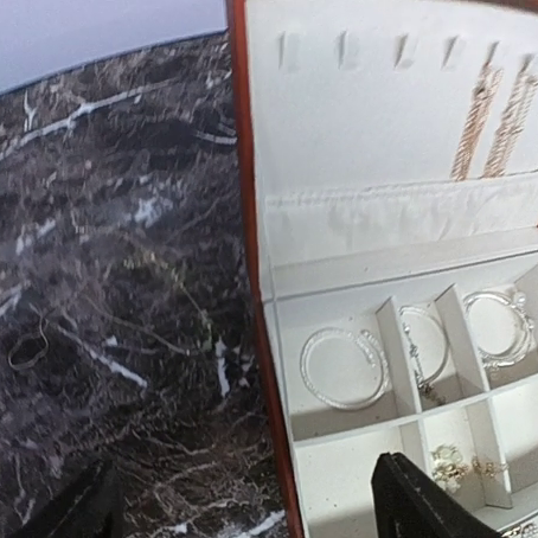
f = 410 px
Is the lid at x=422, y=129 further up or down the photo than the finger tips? In the photo, the lid at x=422, y=129 appears further up.
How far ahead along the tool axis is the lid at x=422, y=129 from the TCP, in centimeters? Still 13.1 centimeters.
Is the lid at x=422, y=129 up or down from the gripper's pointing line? It's up in the gripper's frame.
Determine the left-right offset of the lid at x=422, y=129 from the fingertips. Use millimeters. Probably 88 millimeters right.
